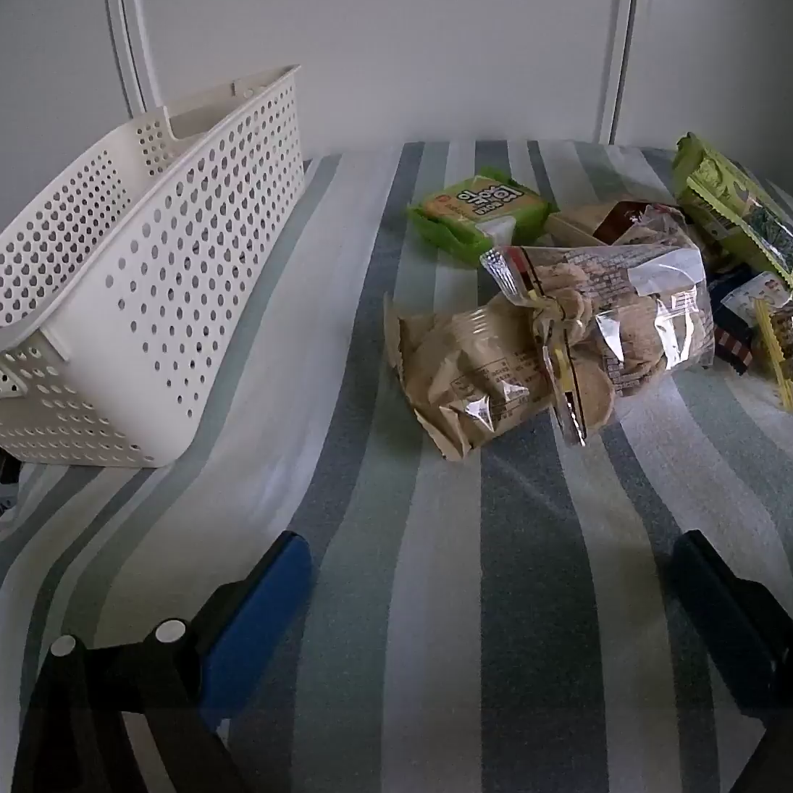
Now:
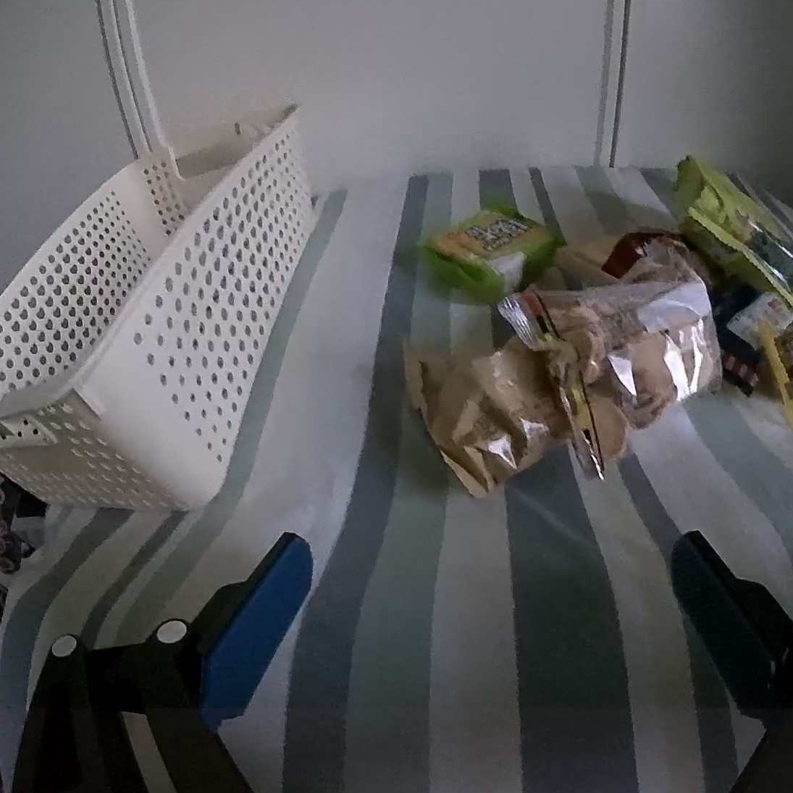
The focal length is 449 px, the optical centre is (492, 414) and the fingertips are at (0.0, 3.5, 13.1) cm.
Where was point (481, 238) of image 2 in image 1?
[472, 202]
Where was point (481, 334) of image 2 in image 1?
[466, 297]
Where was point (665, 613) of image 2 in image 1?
[646, 592]
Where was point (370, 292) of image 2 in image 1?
[355, 253]
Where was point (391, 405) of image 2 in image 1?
[369, 365]
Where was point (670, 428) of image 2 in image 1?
[659, 401]
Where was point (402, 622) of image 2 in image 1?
[366, 592]
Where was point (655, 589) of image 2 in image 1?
[636, 566]
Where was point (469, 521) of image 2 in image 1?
[441, 486]
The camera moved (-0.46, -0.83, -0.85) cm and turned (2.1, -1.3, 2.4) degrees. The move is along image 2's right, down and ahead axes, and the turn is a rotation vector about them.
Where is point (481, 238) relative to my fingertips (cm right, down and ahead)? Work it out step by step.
Same point in image 1: (472, 202)
Lens distortion: too large to triangulate
Estimated depth: about 25.5 cm
Right of the camera: about -0.6 cm
Down from the camera: about -10.6 cm
Offset = (right, down, depth) - fingertips = (-0.6, -10.6, 25.5) - (0.0, 3.5, 13.1) = (-0.6, -14.1, 12.4) cm
Would the fingertips close on that exact spot? no
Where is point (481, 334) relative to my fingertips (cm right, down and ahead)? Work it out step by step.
Same point in image 1: (466, 297)
Lens distortion: too large to triangulate
Estimated depth: about 22.7 cm
Right of the camera = (x - centre x) * depth / focal length = (481 - 492) * 22.7 / 449 = -0.6 cm
Down from the camera = (y - centre y) * depth / focal length = (334 - 414) * 22.7 / 449 = -4.0 cm
Offset = (right, down, depth) - fingertips = (-0.6, -4.0, 22.7) - (0.0, 3.5, 13.1) = (-0.6, -7.5, 9.6) cm
Would the fingertips close on that exact spot? no
